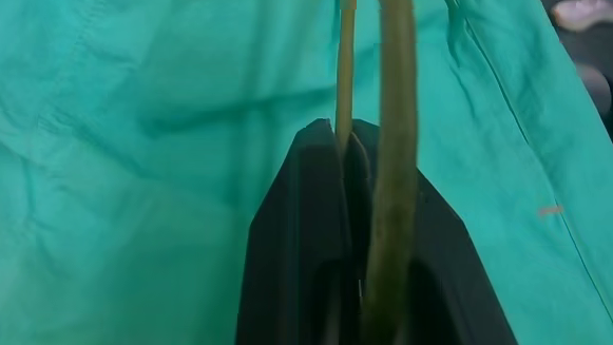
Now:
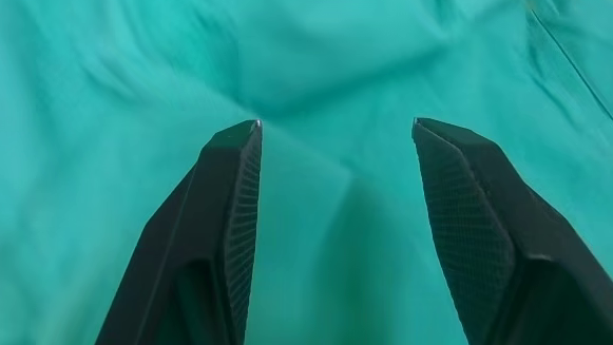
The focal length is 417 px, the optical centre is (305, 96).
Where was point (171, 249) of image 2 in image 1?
on the gripper
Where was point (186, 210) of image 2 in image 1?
on the gripper
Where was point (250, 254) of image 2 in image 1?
on the gripper
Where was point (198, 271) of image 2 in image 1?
on the gripper
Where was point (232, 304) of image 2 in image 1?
on the gripper
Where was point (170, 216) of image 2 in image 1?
on the gripper
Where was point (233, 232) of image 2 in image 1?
on the gripper
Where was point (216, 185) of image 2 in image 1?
on the gripper
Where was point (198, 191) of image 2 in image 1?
on the gripper
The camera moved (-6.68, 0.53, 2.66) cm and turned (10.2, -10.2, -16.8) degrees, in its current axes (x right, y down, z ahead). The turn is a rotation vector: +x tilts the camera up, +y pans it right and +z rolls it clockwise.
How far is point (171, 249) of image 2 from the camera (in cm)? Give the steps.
In image 1: it moves with the camera, so can't triangulate
Depth by eye ≈ 6.2 cm
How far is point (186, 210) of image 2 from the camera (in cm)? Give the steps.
In image 1: it moves with the camera, so can't triangulate
Depth by eye ≈ 6.7 cm
